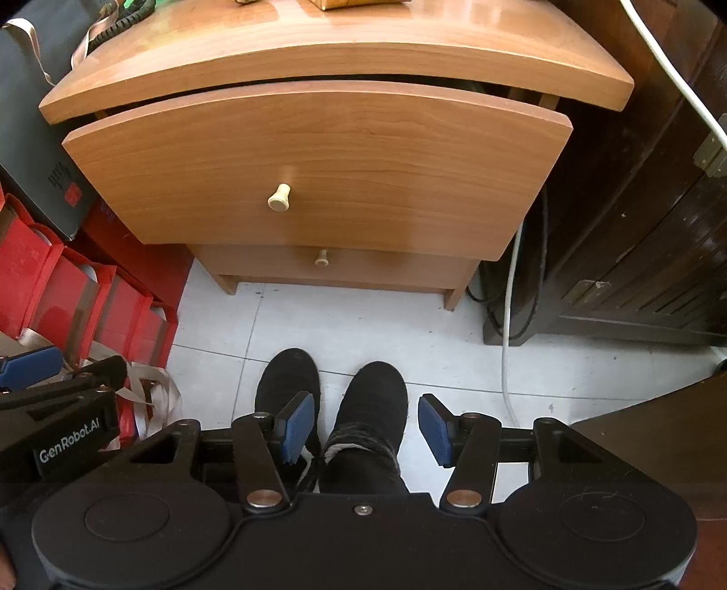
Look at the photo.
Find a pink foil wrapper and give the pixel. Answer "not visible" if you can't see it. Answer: not visible
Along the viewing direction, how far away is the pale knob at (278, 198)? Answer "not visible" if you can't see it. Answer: approximately 20.4 cm
